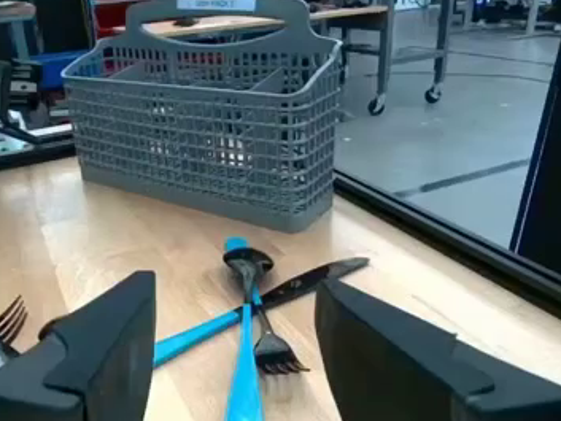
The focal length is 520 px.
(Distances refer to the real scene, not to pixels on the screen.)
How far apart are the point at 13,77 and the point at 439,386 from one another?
56.4cm

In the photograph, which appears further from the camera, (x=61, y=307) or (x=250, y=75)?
(x=250, y=75)

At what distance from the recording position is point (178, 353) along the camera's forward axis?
33.7 centimetres

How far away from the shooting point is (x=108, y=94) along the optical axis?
0.533m

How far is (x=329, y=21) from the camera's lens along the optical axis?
11.950 ft

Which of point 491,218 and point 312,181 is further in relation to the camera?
point 491,218

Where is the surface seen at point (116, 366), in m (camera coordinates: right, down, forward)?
(-0.023, 0.022, 0.069)

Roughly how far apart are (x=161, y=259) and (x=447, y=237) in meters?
0.244

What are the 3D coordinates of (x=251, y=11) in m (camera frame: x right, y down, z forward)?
(-0.030, -0.198, 0.511)

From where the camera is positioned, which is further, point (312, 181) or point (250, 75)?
point (250, 75)

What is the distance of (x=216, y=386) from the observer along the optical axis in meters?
0.313

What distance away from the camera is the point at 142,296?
0.088 meters

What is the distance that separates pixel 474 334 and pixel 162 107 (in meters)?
0.336

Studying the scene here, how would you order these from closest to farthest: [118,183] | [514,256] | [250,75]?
1. [514,256]
2. [250,75]
3. [118,183]

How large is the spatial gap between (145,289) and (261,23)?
0.496 meters

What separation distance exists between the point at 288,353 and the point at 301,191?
0.178m

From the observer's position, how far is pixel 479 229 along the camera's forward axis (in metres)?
2.307

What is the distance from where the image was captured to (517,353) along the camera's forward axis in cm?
35.2

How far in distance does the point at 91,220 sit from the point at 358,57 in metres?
4.798

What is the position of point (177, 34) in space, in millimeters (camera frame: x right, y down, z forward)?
(-124, -212, 602)

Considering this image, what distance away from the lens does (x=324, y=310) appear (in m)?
0.101

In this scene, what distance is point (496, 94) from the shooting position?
4.334 m

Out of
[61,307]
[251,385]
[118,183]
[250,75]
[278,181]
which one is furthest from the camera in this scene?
[118,183]
